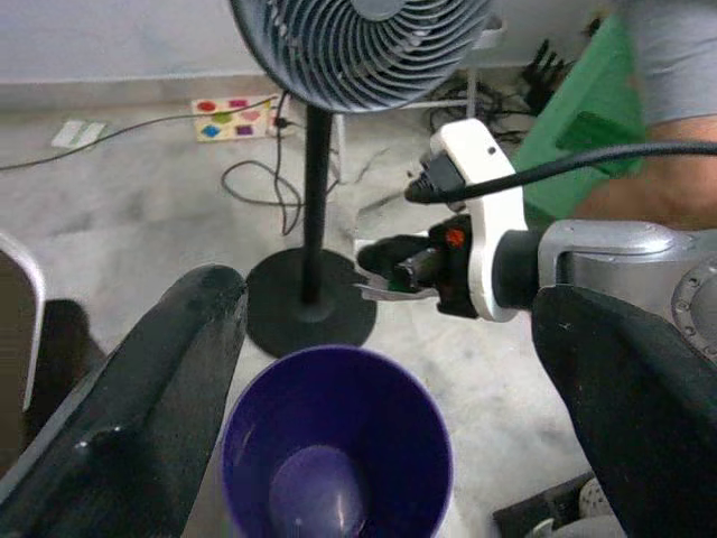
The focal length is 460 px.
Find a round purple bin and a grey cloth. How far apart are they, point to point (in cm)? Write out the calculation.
Round purple bin: at (337, 447), depth ≈ 77.9 cm
Grey cloth: at (673, 33), depth ≈ 70.6 cm
Offset across the image ≈ 85.1 cm
Depth offset = 77.9 - 70.6 = 7.3 cm
Straight-line distance = √(offset across the image² + depth offset²) = √(85.1² + 7.3²) = 85.4 cm
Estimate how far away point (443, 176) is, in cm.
23.9
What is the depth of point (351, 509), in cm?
74.0
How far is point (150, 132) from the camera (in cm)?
116.2
